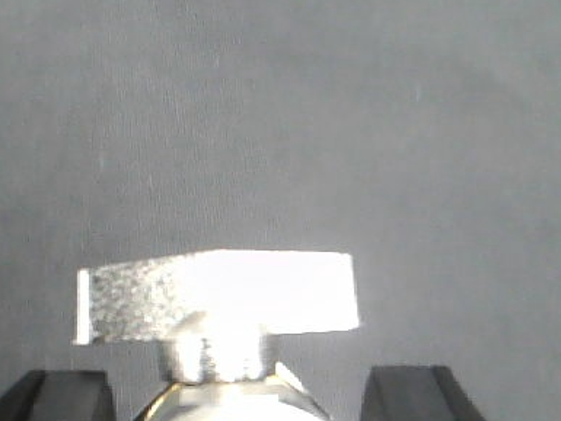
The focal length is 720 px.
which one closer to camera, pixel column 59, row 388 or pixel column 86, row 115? pixel column 59, row 388
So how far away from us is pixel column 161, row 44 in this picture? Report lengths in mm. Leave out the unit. 538
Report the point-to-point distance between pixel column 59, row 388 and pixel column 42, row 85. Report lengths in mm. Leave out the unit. 448
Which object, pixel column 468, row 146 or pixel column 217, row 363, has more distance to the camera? pixel column 468, row 146
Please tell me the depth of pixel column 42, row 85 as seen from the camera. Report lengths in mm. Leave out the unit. 513
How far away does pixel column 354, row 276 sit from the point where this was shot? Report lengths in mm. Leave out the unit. 476
